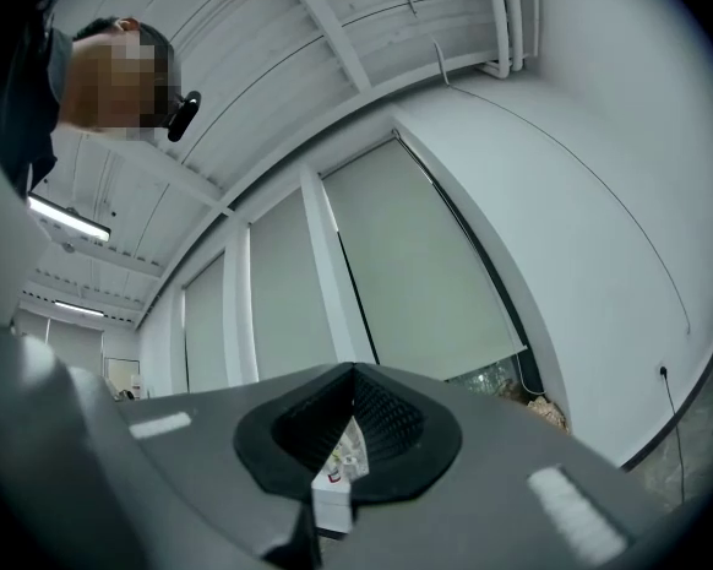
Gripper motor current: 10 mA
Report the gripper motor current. The gripper motor current is 10 mA.
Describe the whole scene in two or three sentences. This is a wide-angle view of a white-walled indoor room with tall windows covered by pale blinds and a white ceiling with beams and strip lights. A person with a blurred face leans in at the upper left. Grey and black gripper parts fill the bottom of the view.
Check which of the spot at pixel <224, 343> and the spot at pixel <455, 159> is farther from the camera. spot at pixel <224, 343>
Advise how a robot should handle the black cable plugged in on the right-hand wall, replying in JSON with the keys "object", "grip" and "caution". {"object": "black cable", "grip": "hold the plug body gently rather than the cord", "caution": "do not yank or pinch the cord, as it may be live"}
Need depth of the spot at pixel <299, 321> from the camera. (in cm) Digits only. 110.7
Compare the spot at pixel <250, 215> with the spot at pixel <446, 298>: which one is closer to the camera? spot at pixel <446, 298>
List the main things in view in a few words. Person, window blinds, ceiling lights, pipes, wall cable, gripper
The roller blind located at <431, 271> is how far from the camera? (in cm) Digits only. 94.2
